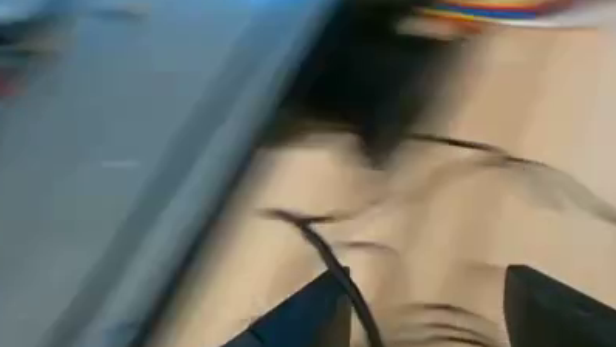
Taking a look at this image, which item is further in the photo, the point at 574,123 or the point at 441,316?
the point at 574,123

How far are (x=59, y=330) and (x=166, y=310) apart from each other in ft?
4.84

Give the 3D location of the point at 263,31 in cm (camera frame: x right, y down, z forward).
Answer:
(-17.0, -57.8, 214.3)

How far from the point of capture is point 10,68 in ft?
9.43

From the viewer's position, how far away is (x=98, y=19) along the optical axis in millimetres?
2861

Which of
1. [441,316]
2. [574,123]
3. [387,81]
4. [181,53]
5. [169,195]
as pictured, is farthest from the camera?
[181,53]

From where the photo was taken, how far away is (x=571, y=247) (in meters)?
0.29

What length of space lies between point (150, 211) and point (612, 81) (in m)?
1.64

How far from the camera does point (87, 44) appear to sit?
2.74 meters

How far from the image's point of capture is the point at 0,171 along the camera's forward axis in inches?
93.27

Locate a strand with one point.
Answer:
(372, 330)

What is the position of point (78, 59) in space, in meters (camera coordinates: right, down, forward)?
(-1.119, -0.556, 2.691)

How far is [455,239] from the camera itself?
0.33 meters

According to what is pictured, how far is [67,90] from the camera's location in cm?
254.5

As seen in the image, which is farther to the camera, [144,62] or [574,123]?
[144,62]

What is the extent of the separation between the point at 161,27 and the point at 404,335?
2.47 metres

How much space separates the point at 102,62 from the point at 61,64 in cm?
31.4

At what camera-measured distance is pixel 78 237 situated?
1.88 metres
